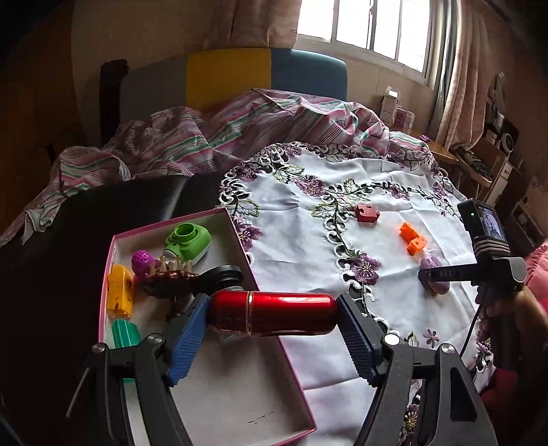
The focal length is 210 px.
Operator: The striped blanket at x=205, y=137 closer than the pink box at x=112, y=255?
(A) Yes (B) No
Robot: B
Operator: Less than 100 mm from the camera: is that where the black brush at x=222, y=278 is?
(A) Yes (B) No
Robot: B
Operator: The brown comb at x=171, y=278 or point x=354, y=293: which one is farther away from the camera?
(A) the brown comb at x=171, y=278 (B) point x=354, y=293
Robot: B
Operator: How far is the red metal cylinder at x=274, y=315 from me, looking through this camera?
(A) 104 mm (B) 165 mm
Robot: A
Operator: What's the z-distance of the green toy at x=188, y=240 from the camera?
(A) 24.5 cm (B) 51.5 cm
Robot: A
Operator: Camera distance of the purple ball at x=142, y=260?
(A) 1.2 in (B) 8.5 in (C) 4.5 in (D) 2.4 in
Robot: B
